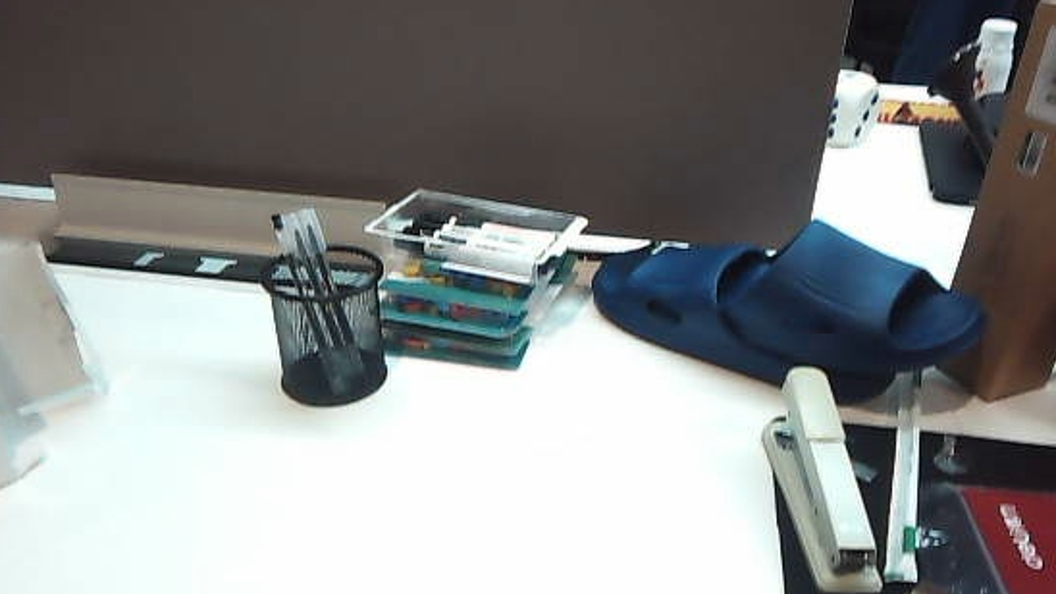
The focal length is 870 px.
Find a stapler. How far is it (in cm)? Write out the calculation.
Position in the image: (804, 440)
Edge pixels: (786, 381), (852, 593)
Span in the image = √((852 - 786)² + (593 - 381)²) = 222 px
Physical span ≈ 14.5 cm
Distance from the camera = focal length · physical span / span in the image = 870 · 14.5 / 222 = 56.8 cm
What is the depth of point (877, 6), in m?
2.974
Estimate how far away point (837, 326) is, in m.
0.653
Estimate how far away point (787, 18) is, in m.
0.752
